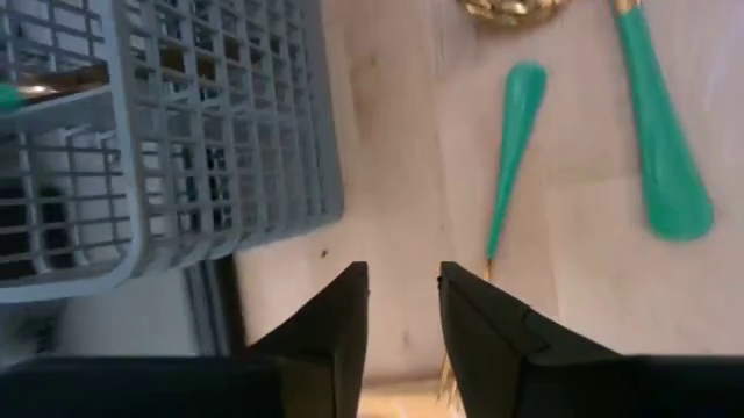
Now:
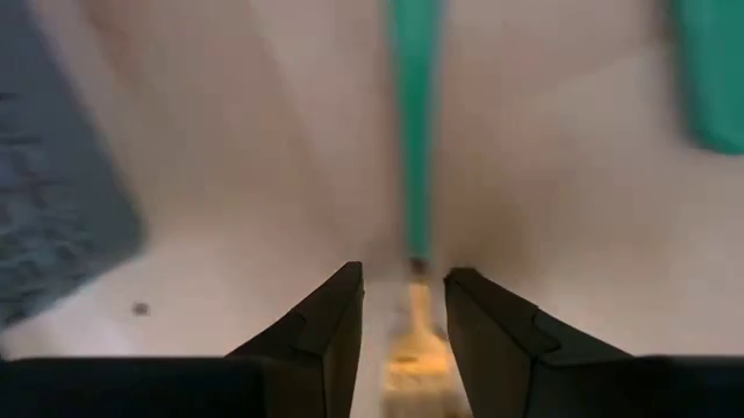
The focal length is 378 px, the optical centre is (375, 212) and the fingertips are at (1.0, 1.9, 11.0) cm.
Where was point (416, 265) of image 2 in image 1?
[486, 265]
